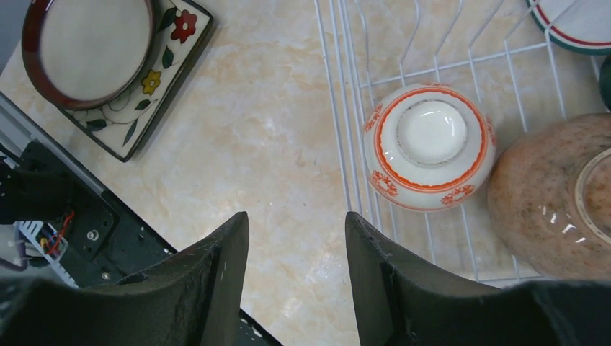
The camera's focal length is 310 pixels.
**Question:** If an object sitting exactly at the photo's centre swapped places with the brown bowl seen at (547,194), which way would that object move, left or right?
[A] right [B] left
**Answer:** [A]

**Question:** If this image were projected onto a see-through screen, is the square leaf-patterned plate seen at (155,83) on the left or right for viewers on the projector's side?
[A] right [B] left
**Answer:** [B]

